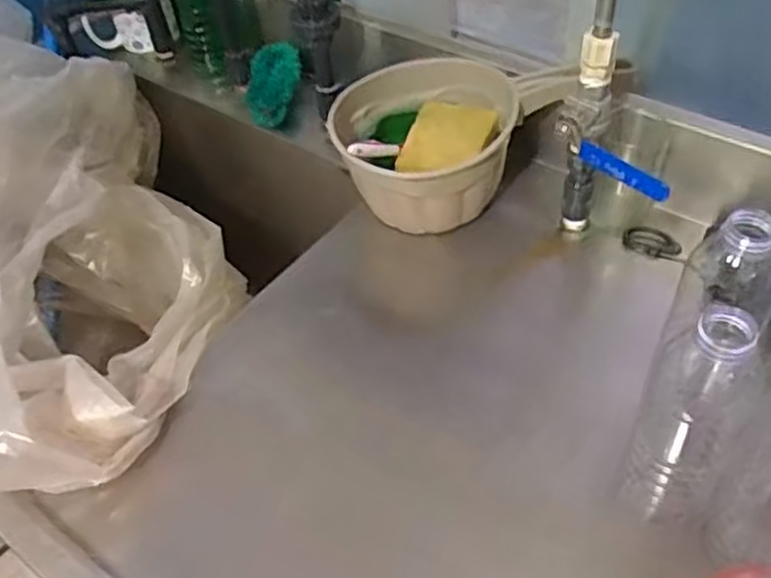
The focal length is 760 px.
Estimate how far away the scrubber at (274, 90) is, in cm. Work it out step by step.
Edge pixels: (280, 41), (268, 129)
Real span ≈ 10.6 cm
Span in the image = √((280 − 268)² + (129 − 41)²) = 89 px
Distance from the camera = focal length × real span ÷ span in the image = 760 × 10.6 ÷ 89 = 90.5 cm
